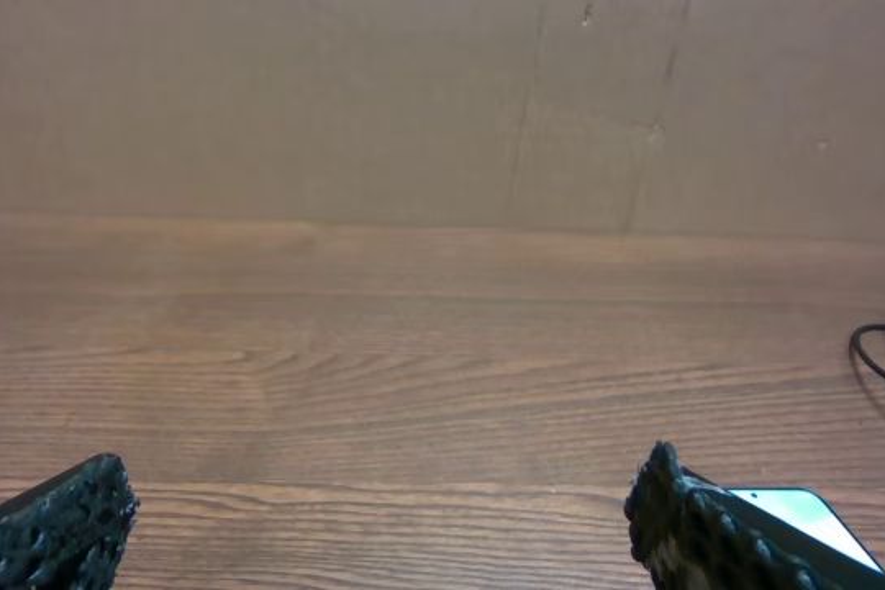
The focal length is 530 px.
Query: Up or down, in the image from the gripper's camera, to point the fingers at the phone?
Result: Down
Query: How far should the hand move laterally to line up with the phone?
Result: Right 219 millimetres
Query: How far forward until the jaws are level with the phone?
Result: 137 millimetres
